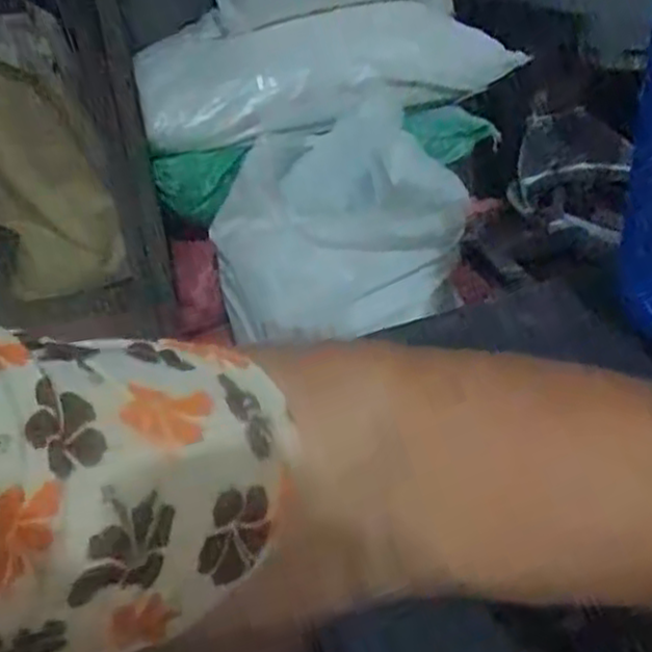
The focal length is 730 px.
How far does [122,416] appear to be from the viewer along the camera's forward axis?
0.192 metres

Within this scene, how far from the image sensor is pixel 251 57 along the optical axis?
1127mm

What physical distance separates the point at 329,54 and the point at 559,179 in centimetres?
66.0

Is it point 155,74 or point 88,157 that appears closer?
point 155,74

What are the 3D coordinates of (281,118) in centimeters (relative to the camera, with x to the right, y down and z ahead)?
(-7.0, -32.9, 114.2)

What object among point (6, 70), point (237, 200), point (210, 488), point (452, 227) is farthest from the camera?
point (6, 70)

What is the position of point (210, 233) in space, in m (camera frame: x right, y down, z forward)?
(-0.180, -0.146, 1.147)

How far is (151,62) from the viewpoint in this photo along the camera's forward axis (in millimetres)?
1136

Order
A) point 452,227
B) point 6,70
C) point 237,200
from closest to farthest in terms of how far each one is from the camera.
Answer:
point 452,227
point 237,200
point 6,70

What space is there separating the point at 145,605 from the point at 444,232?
859 mm

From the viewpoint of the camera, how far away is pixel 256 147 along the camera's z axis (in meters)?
1.135

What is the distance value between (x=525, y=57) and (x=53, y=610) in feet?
3.959

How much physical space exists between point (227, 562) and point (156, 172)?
1002 millimetres

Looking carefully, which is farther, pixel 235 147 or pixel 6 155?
pixel 6 155

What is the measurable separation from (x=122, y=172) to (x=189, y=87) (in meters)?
0.368

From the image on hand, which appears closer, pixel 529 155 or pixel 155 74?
pixel 155 74

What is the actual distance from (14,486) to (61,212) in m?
1.432

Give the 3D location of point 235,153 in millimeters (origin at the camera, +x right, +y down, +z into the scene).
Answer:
(-141, -271, 1140)

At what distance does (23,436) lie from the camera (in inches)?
6.82

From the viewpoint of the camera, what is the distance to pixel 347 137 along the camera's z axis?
3.771 ft

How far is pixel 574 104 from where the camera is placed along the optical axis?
1461mm

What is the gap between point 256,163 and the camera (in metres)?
1.115

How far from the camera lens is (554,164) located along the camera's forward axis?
1.547 m
